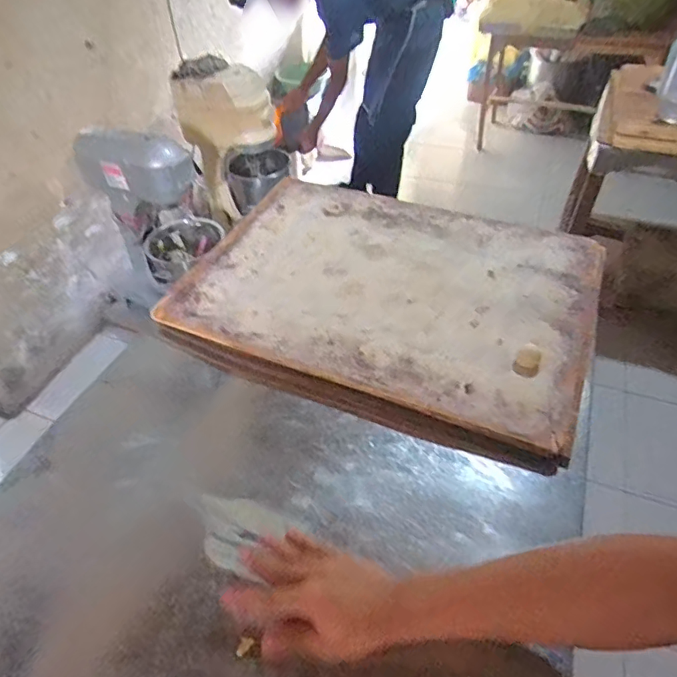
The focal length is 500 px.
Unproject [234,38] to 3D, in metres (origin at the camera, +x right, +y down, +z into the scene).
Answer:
(-0.469, -1.355, 2.283)

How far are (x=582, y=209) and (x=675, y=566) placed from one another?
197.4 cm

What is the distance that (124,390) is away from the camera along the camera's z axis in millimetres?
686

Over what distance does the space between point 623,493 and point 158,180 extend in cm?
176.8

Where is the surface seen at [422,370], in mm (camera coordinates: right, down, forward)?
(109, 41, 660)

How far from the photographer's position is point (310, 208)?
3.040ft

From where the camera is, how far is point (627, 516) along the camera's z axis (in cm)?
158.9

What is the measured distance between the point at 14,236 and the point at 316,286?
132.4 centimetres

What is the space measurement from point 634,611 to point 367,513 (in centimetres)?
26.4

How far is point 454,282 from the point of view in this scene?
0.78m

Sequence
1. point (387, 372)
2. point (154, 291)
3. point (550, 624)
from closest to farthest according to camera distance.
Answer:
point (550, 624)
point (387, 372)
point (154, 291)

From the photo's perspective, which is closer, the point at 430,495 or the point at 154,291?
the point at 430,495

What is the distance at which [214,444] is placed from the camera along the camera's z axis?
63.8cm

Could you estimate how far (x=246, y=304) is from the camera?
30.25 inches

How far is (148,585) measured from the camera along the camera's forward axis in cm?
52.2

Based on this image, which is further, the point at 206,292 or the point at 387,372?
the point at 206,292

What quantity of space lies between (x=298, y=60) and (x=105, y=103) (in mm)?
1195

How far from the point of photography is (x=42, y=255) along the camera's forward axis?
1727mm

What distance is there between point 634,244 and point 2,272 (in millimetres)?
2515

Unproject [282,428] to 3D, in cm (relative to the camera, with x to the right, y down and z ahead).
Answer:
(-7.3, 11.6, 65.0)

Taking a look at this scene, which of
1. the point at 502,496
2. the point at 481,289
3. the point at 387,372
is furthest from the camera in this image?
the point at 481,289

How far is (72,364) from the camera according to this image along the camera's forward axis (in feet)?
6.27

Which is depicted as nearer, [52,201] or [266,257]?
[266,257]
